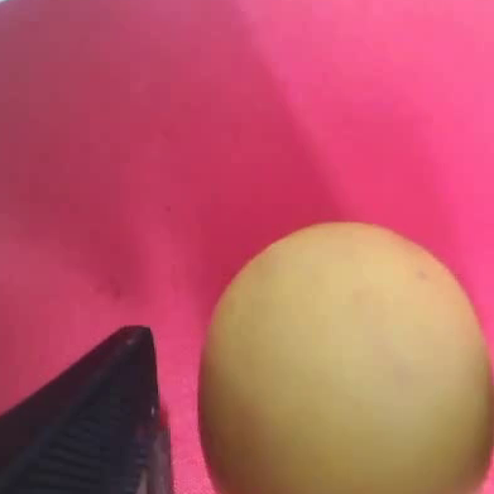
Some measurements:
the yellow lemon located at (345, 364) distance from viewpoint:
10 centimetres.
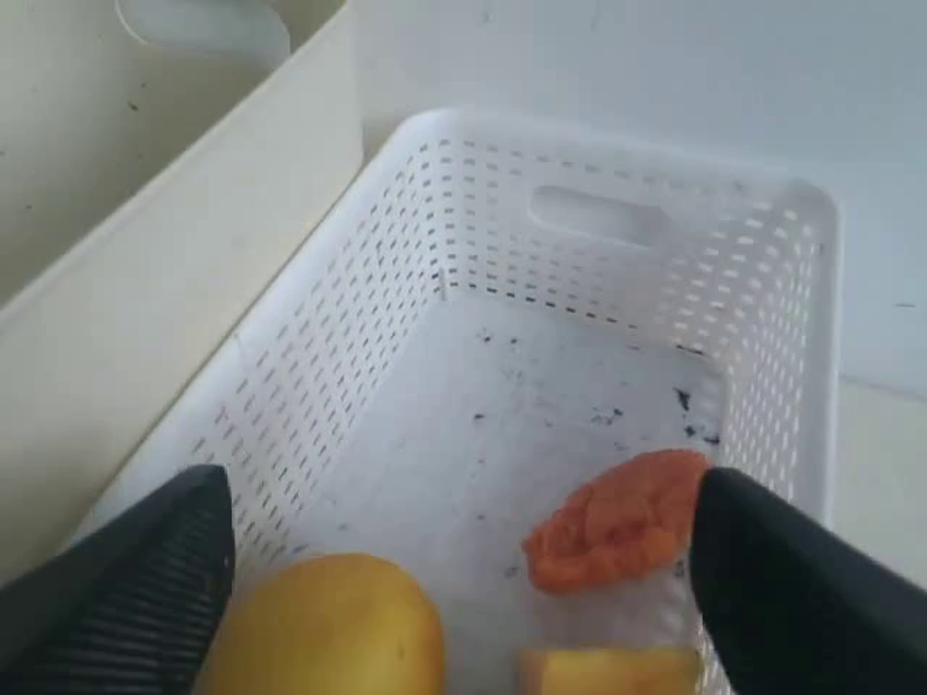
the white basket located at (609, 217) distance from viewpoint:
26 centimetres.
